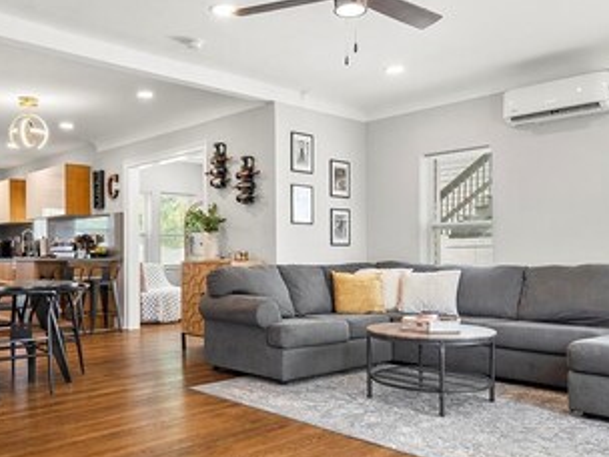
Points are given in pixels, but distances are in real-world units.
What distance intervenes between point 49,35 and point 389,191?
392cm

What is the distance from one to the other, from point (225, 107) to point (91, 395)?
11.5 ft

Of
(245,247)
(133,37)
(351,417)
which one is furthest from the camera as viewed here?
(245,247)

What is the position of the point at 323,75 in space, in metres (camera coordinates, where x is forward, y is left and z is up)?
(5.48, -0.15, 1.41)

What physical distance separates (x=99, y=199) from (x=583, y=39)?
6.25 metres

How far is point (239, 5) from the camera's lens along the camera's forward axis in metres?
3.83

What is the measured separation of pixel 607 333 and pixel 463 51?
2405mm

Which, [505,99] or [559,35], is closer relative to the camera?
[559,35]

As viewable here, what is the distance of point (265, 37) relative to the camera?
4.45 m

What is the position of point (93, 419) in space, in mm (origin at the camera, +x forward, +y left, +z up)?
(3349, 1292, -1166)

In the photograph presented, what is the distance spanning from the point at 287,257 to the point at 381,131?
6.39 feet

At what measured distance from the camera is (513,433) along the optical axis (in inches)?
126

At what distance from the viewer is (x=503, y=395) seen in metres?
4.08

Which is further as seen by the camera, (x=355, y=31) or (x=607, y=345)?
(x=355, y=31)

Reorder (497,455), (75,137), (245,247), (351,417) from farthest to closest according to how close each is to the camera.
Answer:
(75,137), (245,247), (351,417), (497,455)

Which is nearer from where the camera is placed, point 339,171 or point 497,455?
point 497,455

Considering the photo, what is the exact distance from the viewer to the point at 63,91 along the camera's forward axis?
574 cm

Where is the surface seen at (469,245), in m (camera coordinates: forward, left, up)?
(6.14, -1.67, -0.19)

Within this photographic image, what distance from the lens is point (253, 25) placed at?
13.8 ft

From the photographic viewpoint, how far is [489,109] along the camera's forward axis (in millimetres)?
5851

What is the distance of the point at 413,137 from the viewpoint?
6465 mm

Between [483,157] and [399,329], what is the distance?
9.09ft

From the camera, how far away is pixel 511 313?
4974 millimetres
